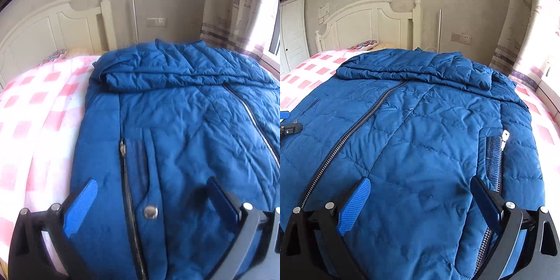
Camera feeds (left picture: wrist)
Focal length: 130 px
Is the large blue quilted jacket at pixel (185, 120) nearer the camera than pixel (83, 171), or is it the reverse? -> Pixel (83, 171)
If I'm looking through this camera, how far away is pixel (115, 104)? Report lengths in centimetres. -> Approx. 18.3 cm
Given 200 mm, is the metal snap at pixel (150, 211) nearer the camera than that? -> Yes
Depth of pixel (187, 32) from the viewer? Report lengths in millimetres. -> Approx. 802 mm
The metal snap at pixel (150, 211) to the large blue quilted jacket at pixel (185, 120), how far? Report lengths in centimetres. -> Approx. 10.8 cm
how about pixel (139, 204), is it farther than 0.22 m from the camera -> No
